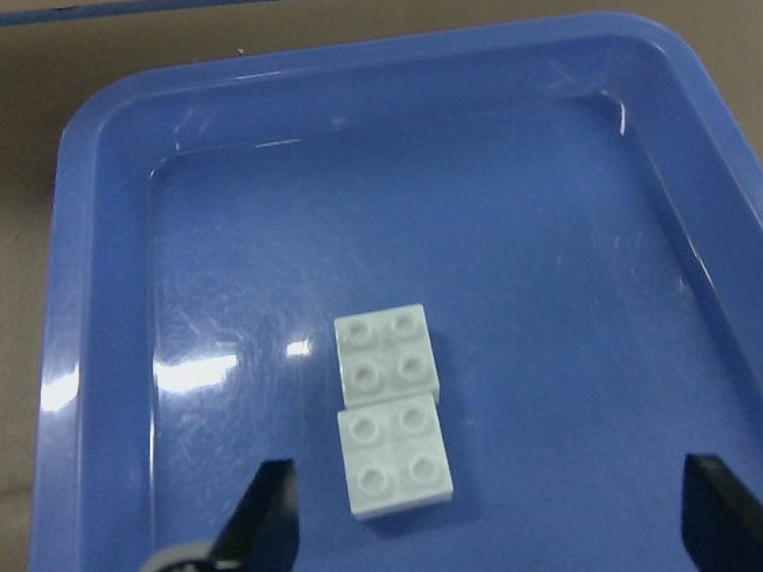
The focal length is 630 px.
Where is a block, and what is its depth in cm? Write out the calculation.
Location: (396, 462)
Edge pixels: (382, 403), (404, 510)
Size in pixels = sqrt((404 - 382)^2 + (510 - 403)^2) = 109 px
Real size ≈ 3.4 cm
Depth = focal length * real size / size in pixels = 630 * 3.4 / 109 = 19.7 cm
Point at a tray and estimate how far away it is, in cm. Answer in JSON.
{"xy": [550, 182], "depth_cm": 28.1}
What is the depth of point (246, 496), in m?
0.128
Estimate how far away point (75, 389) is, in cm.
19.5
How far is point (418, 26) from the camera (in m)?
0.329
